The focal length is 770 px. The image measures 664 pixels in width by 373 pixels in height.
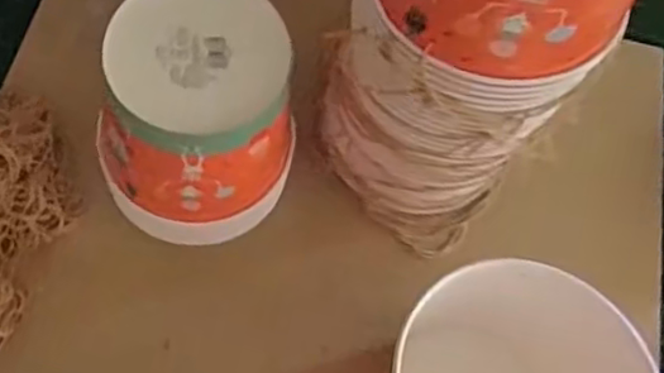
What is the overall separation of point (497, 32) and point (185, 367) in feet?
1.185

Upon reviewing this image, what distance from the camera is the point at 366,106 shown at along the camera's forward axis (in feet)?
1.911

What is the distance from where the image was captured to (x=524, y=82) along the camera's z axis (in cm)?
48.8

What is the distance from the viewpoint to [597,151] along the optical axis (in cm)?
82.9

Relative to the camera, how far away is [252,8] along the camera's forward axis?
538mm

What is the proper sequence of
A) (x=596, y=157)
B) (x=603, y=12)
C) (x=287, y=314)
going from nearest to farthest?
(x=603, y=12), (x=287, y=314), (x=596, y=157)

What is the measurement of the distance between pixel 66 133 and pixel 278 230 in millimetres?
207

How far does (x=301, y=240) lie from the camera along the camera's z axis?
67.6 centimetres

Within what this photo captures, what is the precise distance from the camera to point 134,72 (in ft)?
1.649

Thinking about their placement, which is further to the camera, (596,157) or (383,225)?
(596,157)

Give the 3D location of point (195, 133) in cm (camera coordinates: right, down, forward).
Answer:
(-9.0, -3.5, 49.8)

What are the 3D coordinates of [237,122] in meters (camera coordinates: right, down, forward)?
(-0.063, -0.043, 0.507)

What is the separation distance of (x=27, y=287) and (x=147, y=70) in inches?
8.96

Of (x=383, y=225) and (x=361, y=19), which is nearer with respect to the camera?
(x=361, y=19)

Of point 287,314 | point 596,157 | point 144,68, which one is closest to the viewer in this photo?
point 144,68

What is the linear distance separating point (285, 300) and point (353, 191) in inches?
4.40

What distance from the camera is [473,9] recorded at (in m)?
0.439

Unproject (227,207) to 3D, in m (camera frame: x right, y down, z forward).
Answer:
(-0.081, 0.017, 0.591)

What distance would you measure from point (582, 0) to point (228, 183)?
267 millimetres

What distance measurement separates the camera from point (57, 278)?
0.615 m

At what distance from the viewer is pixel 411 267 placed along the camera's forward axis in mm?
676

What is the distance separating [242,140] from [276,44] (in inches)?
2.80
